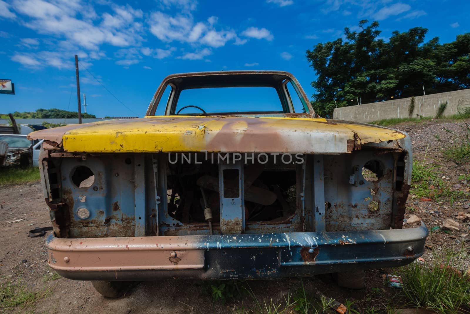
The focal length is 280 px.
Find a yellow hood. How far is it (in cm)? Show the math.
Position in the image: (215, 135)
Opposite edges: (28, 135), (404, 135)
Apparent size = 404 − 28 = 376 px
Actual size ≈ 182.0 cm
Distance from the camera = focal length × actual size / apparent size = 280 × 182.0 / 376 = 135.5 cm
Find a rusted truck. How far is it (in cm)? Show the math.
Position in the image: (226, 189)
Opposite edges: (46, 189), (407, 187)
Apparent size = √((407 − 46)² + (189 − 187)²) = 361 px
Actual size ≈ 198.3 cm
Distance from the camera = focal length × actual size / apparent size = 280 × 198.3 / 361 = 153.8 cm
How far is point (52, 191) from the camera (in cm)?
147.0
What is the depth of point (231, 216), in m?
1.536
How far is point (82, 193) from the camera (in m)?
1.534
